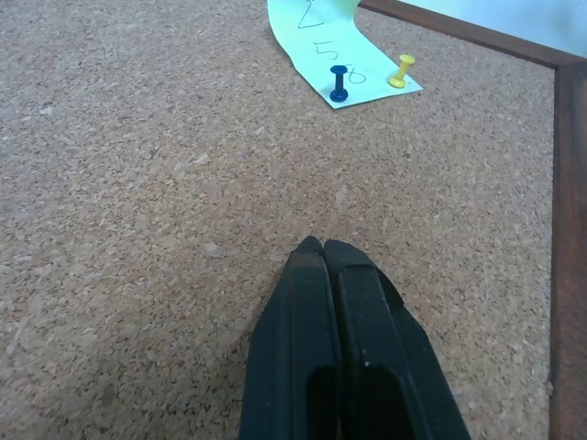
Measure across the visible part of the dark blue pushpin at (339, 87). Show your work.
Actual span: about 1.5 cm
Edges: (339, 65), (339, 102)
Span in the image = 102 - 65 = 37 px
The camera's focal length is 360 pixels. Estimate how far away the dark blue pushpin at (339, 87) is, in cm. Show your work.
Depth = focal length * actual span / span in the image = 360 * 1.5 / 37 = 14.6 cm
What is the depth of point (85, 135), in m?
0.125
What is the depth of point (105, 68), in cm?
14.8
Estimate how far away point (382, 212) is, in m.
0.119
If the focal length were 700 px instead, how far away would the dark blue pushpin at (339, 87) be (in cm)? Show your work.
Depth = focal length * actual span / span in the image = 700 * 1.5 / 37 = 28.4 cm
